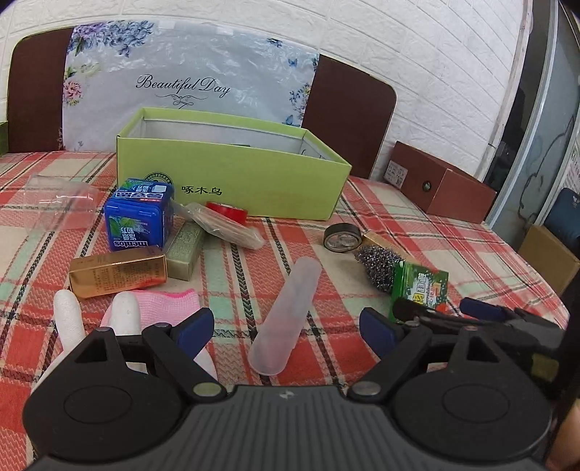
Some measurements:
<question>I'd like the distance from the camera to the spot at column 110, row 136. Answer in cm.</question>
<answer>39.3 cm</answer>
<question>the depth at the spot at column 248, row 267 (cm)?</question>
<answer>24.9 cm</answer>
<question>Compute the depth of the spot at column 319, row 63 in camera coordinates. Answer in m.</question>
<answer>0.431 m</answer>
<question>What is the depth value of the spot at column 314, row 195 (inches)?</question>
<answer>13.2 in</answer>
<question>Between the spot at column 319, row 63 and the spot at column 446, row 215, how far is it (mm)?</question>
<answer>432 mm</answer>
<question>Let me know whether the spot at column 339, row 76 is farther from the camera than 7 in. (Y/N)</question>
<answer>Y</answer>
